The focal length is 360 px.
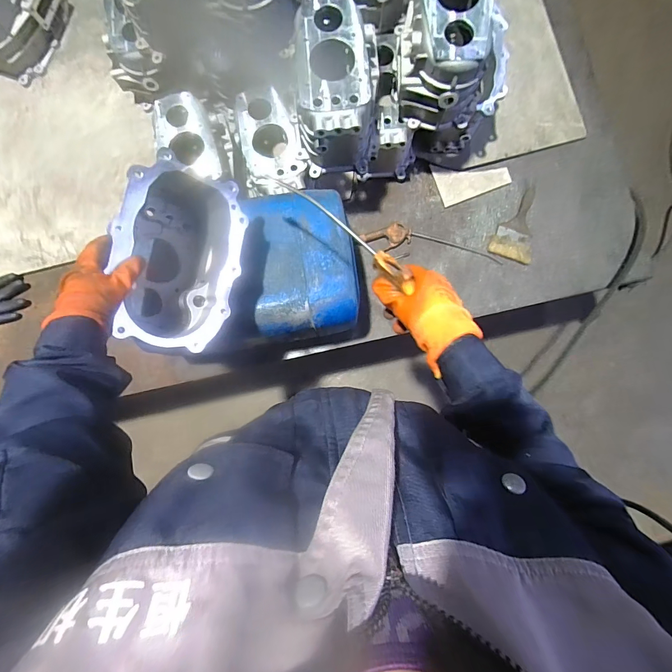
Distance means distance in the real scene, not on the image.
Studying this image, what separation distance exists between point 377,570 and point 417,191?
3.244 feet

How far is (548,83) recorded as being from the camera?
3.394 feet

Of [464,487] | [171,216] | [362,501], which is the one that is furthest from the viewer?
[171,216]

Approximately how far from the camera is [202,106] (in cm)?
81.8

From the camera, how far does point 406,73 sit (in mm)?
708

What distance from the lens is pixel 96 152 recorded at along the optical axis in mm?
986

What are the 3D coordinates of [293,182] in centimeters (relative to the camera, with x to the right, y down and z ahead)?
(-9.5, -33.8, 79.7)

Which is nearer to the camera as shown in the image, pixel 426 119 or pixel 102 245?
pixel 102 245

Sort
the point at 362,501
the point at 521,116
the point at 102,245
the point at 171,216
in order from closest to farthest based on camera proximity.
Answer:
1. the point at 362,501
2. the point at 102,245
3. the point at 171,216
4. the point at 521,116

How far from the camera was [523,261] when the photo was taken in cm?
94.4

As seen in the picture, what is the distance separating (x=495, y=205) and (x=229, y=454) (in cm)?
100.1

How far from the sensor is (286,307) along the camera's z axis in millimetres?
697

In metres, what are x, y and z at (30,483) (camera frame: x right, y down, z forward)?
(-0.216, 0.105, 0.256)

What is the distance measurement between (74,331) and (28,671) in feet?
1.135

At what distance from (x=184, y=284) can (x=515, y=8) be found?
4.046ft

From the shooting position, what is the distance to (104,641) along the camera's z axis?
13.7 centimetres

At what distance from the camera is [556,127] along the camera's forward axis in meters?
1.028

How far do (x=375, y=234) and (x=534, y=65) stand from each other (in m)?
0.707

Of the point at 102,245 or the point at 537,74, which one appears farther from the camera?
the point at 537,74

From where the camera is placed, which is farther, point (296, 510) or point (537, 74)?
point (537, 74)

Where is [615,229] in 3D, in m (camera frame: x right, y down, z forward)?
(0.749, -0.285, 0.971)

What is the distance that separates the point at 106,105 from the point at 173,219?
2.000ft

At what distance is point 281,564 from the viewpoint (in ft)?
0.555
